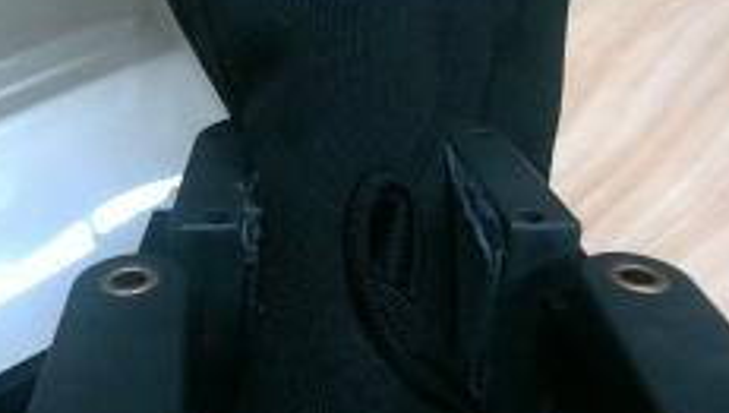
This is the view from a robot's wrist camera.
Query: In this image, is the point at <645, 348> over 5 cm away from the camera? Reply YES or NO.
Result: YES
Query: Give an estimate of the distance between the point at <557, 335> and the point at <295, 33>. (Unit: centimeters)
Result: It comes to 5.4 cm.
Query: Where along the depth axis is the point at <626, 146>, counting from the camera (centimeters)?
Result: The depth is 30.0 cm.
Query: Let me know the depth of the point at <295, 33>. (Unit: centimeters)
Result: Maybe 9.8 cm.
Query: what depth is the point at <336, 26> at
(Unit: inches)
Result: Looks like 3.9 in.
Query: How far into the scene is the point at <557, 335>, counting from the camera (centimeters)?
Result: It's about 8.2 cm away.
